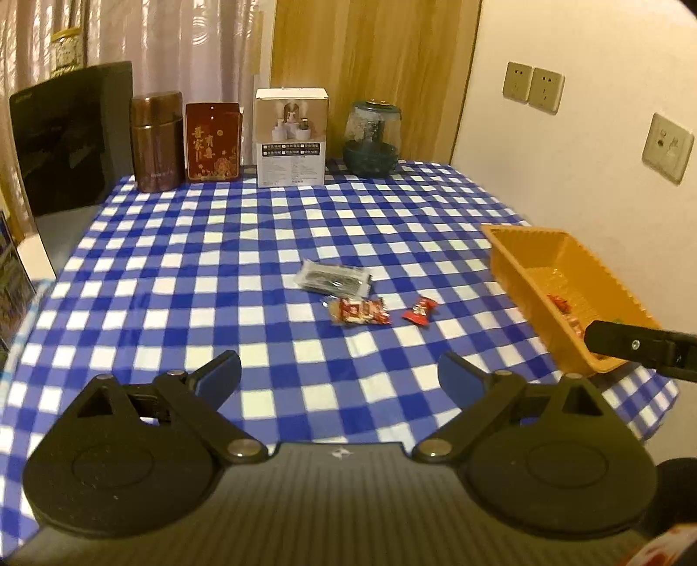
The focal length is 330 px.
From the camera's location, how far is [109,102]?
57.8cm

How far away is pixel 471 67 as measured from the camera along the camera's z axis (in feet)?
2.241

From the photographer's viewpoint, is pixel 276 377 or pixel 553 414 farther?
pixel 276 377

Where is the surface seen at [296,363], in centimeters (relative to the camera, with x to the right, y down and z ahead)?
(-4.2, 8.5, 30.4)

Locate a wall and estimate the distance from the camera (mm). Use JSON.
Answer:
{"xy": [588, 173], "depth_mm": 447}

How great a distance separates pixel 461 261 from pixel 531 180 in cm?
31.5

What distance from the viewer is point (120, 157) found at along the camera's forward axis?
0.683 metres

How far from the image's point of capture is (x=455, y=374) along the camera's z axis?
0.115 metres

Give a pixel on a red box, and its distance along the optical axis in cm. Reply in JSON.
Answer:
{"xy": [212, 141], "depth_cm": 55.7}

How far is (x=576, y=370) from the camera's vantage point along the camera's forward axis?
10.77 inches

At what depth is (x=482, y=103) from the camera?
2.244ft

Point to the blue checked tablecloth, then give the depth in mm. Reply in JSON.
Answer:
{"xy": [218, 244], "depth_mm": 446}

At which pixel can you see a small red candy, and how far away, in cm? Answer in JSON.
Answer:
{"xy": [417, 311], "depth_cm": 35.8}

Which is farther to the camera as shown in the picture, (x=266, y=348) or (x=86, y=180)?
(x=86, y=180)

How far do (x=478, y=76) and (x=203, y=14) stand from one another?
3.880 ft

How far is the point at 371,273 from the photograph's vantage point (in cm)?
42.8

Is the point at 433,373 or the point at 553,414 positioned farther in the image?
the point at 433,373

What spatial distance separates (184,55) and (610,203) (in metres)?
1.610

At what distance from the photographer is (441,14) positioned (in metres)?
0.573

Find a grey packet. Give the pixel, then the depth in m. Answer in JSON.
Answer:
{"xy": [333, 280], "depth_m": 0.381}

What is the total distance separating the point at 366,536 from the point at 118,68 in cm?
103.1

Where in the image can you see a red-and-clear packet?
[359, 311]

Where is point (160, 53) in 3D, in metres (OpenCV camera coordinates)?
(-0.797, -0.989, 1.039)
